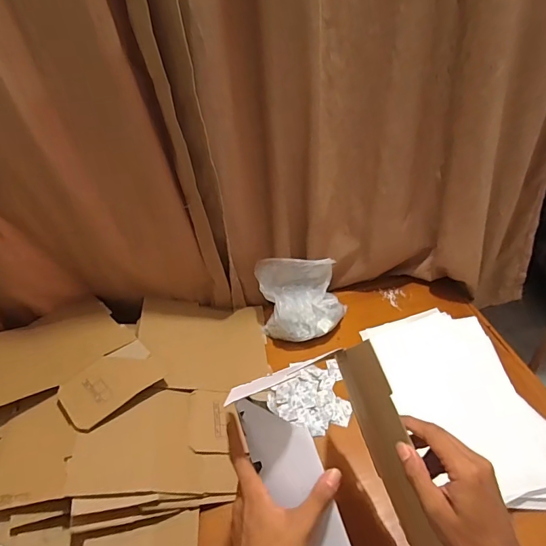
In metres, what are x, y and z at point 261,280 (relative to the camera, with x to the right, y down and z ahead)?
(-0.029, 0.019, 1.004)

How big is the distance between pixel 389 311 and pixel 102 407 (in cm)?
70.7

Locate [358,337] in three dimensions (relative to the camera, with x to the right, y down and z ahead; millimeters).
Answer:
(210, 158, 1008)

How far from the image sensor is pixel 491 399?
832 millimetres

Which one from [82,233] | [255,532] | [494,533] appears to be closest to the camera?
[494,533]

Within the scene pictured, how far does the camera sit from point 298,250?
101.3 cm

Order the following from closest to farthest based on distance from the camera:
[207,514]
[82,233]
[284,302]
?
[207,514] < [82,233] < [284,302]

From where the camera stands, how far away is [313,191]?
2.965 ft

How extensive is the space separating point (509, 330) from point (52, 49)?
2.196m

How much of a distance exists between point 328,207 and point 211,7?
0.468 metres

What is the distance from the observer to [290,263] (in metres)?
1.000

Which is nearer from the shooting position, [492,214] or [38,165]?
[38,165]

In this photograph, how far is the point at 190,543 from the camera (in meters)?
0.698

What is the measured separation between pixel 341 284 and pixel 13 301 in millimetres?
823

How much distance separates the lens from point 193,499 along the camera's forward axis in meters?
0.730

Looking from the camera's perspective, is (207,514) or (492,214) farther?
(492,214)

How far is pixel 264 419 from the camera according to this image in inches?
18.22

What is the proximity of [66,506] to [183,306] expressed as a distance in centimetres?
49.7

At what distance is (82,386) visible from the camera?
82.6 centimetres

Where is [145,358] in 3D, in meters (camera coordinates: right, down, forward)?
(-0.277, 0.186, 0.892)

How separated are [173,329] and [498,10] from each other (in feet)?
2.886

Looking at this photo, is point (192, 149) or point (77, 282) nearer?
point (192, 149)

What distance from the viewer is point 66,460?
0.728 metres
